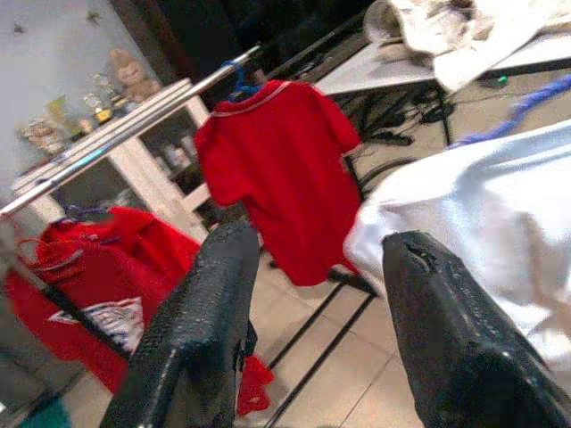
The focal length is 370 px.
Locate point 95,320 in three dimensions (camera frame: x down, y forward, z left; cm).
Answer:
(23.6, 80.1, 43.5)

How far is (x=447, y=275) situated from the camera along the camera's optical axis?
7.3 centimetres

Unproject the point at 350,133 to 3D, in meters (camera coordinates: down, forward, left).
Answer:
(-0.224, 0.980, -0.168)

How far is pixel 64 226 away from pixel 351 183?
75.8 cm

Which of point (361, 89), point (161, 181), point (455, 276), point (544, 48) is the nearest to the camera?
point (455, 276)

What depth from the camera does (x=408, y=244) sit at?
8.9 cm

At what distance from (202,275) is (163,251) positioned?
28.81 inches

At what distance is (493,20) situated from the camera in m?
0.73

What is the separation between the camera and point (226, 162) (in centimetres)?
99.5

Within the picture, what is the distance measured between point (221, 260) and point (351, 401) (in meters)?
1.08

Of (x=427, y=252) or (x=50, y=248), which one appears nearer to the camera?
(x=427, y=252)

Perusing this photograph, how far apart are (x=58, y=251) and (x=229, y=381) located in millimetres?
812

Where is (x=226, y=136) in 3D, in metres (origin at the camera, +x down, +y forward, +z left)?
(-0.212, 0.971, 0.169)

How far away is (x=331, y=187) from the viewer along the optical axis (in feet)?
3.50

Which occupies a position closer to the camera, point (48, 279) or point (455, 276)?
point (455, 276)

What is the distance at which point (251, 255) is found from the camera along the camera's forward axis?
0.283 ft

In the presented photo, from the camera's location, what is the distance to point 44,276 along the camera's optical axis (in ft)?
2.44

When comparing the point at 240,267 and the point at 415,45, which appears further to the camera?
the point at 415,45

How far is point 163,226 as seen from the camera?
0.74 m

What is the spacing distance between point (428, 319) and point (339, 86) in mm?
1014

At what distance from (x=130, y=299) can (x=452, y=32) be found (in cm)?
93.1

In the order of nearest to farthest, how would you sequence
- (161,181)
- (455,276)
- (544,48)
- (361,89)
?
(455,276) → (544,48) → (361,89) → (161,181)

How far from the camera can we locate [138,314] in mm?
789
